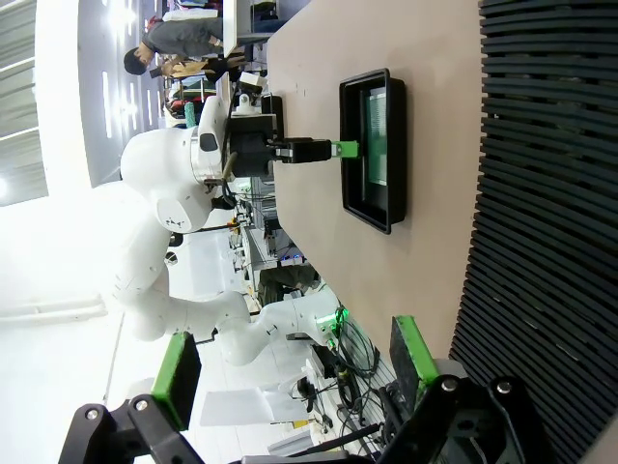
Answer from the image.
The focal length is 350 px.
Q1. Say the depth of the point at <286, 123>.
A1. Depth: 88.4 cm.

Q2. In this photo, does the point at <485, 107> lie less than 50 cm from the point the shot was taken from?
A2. yep

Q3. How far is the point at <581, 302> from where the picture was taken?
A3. Estimated at 17.8 cm.

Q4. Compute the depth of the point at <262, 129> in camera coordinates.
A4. The camera is 45.5 cm from the point at <262, 129>.

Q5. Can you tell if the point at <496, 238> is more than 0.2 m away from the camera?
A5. yep

